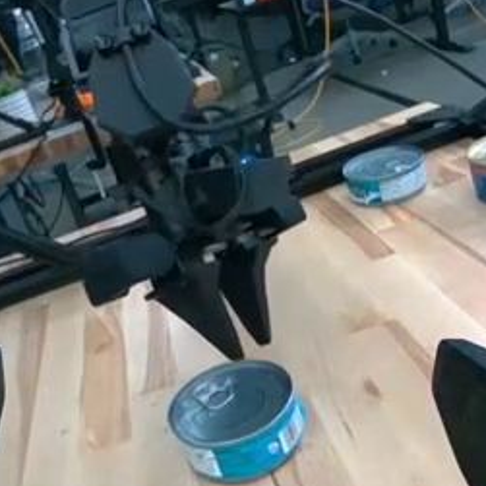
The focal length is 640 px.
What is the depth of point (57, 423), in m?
0.521
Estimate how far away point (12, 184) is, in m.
1.783
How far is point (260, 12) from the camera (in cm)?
457.2
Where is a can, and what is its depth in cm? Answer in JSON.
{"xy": [237, 419], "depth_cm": 39.7}
